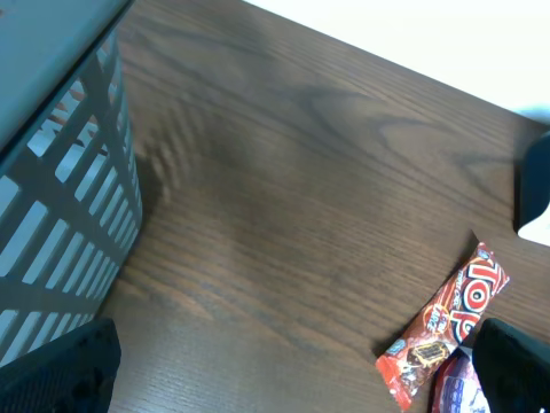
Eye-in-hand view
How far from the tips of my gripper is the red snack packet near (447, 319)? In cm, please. approx. 29.8 centimeters
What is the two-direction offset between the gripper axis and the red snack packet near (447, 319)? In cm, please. 14.2 centimeters to the right, 17.5 centimeters down
